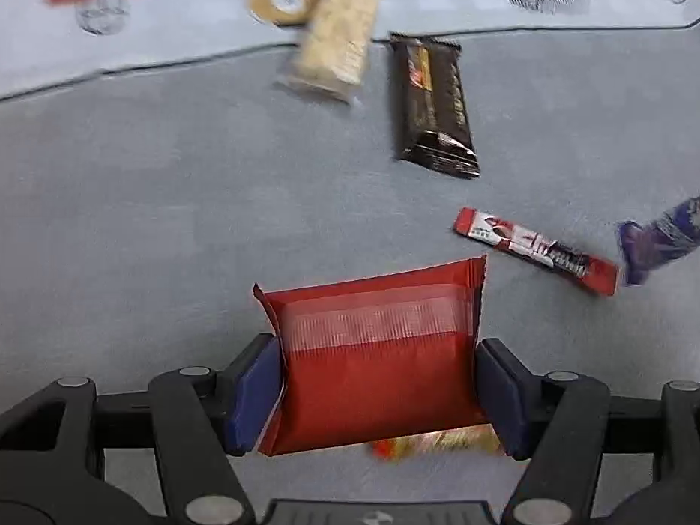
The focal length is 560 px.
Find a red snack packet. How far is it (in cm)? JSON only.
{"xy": [375, 358], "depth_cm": 13.3}
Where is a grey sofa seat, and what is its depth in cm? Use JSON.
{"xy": [136, 223], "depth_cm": 27.5}
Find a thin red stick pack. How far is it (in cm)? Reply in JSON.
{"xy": [536, 251], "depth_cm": 32.6}
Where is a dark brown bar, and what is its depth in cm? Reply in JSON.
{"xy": [433, 103], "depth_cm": 36.2}
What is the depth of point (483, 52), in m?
0.430
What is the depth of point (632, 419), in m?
0.089
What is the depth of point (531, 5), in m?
0.485
